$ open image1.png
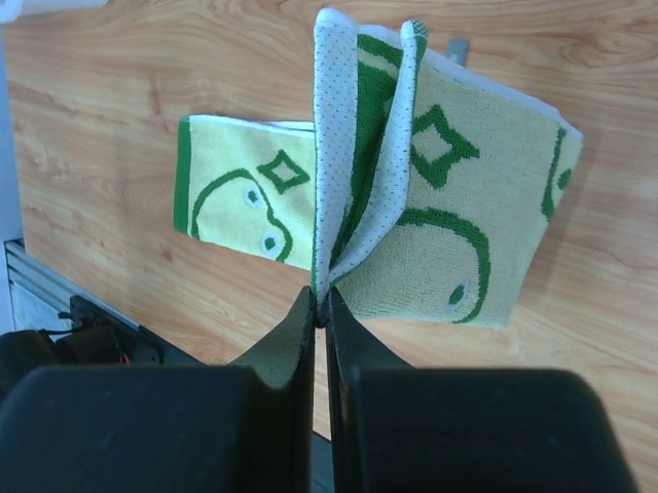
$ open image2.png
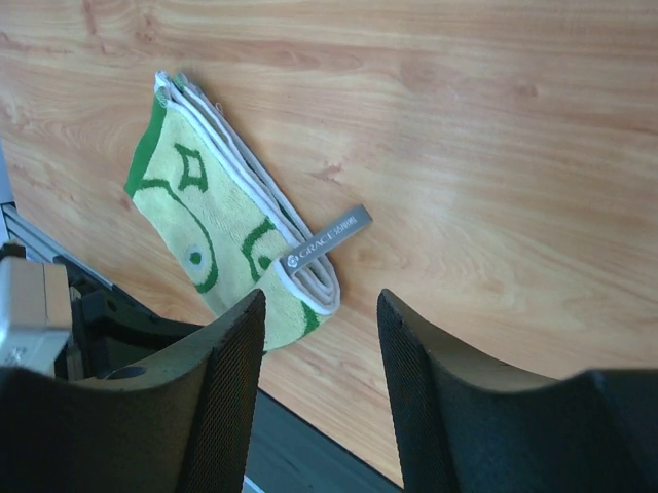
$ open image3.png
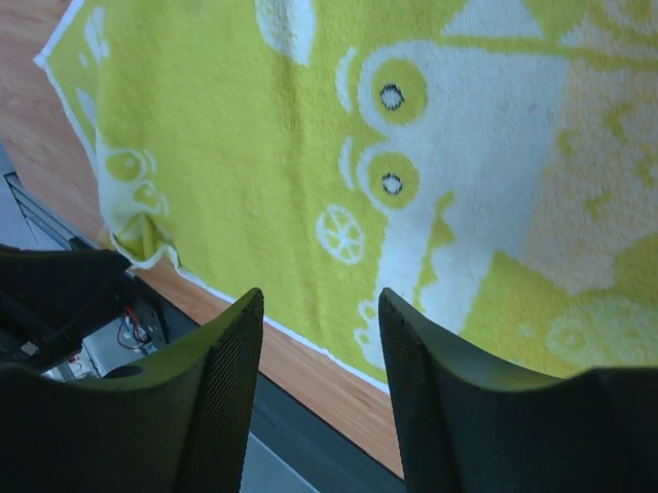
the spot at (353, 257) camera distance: 20.8 cm
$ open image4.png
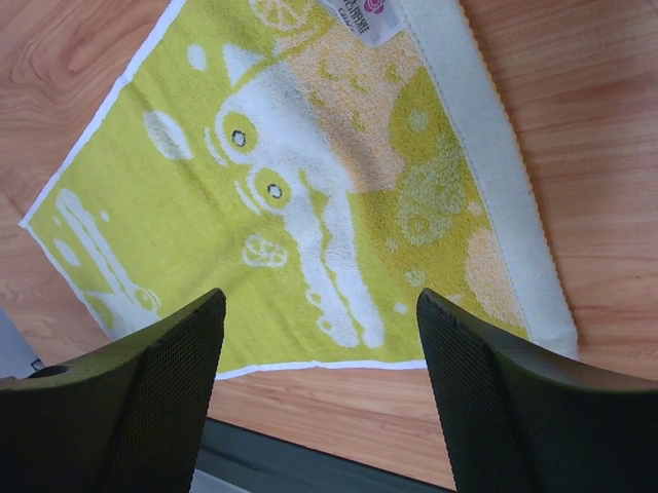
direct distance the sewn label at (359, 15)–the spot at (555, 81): 7.8 cm
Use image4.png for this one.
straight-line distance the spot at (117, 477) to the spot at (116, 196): 28.6 cm
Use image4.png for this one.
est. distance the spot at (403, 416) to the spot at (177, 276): 20.7 cm
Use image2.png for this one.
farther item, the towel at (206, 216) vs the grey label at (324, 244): the towel
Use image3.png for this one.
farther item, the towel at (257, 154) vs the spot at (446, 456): the towel at (257, 154)
